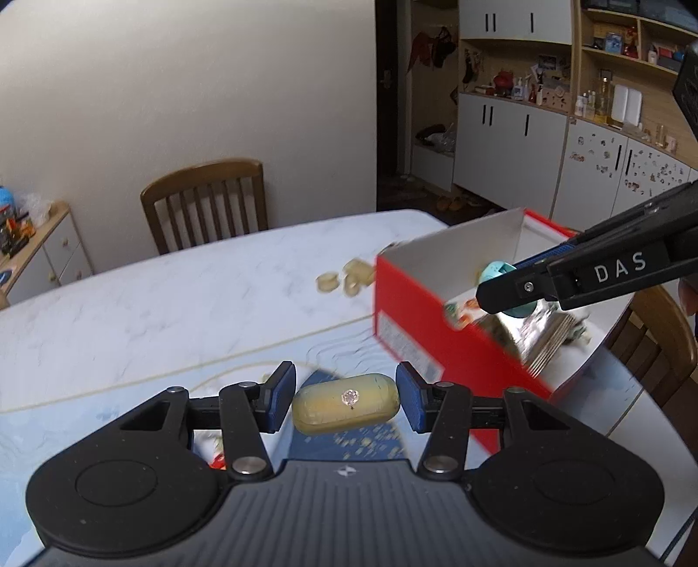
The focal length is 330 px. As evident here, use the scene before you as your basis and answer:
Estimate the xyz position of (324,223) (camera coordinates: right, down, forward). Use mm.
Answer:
(-41, -133, 632)

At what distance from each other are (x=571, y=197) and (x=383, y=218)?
1.655 m

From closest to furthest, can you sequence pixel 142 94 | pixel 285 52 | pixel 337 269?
pixel 337 269
pixel 142 94
pixel 285 52

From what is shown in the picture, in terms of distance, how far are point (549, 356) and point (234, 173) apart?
109.5 cm

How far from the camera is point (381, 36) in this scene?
92.16 inches

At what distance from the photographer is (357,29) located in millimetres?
984

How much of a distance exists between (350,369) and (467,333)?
14.7 cm

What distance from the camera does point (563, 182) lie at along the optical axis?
1.598 meters

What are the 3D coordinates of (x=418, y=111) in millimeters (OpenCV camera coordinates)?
(702, -1722, 2730)

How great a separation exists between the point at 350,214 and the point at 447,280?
1.111 meters

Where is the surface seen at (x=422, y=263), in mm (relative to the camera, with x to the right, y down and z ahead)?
(87, -31, 362)

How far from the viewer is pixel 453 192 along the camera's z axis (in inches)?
103.68

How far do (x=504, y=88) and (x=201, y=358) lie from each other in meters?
2.738

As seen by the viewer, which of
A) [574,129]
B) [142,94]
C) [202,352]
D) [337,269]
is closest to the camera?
[202,352]

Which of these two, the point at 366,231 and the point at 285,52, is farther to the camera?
the point at 285,52

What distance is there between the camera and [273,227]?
1.333 metres

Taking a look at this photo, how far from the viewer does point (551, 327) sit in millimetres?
270

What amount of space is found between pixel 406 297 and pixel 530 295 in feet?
0.576

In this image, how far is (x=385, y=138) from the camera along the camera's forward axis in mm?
2943

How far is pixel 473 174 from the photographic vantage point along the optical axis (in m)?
2.323

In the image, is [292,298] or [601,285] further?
[292,298]

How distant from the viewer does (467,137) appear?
7.325 feet

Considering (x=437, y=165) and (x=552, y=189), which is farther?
(x=437, y=165)
